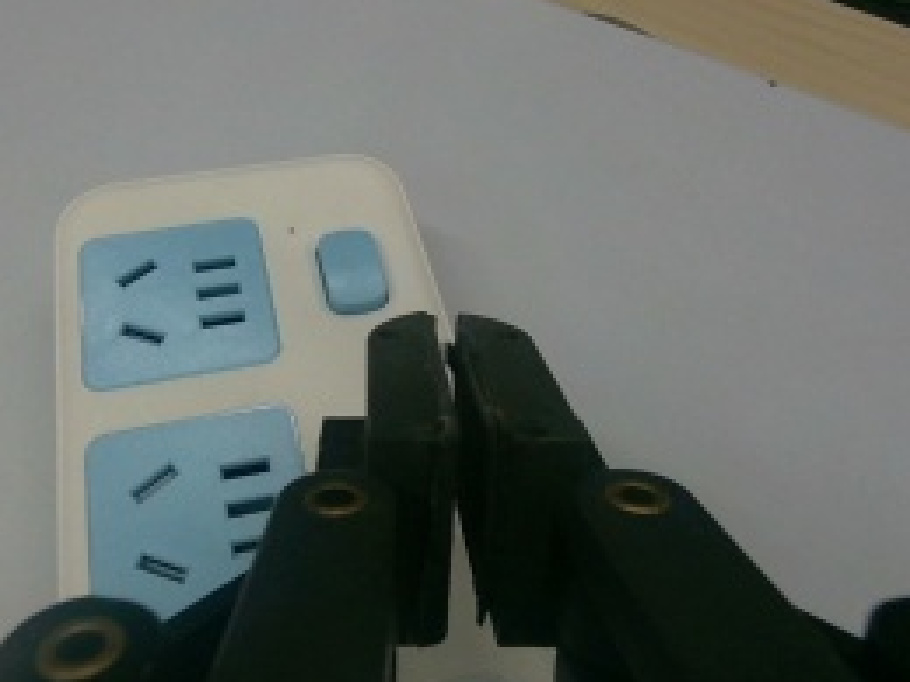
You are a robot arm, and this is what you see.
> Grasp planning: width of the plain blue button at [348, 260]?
Roughly 11 mm.
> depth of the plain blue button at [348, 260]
Roughly 145 mm.
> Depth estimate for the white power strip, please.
Roughly 144 mm.
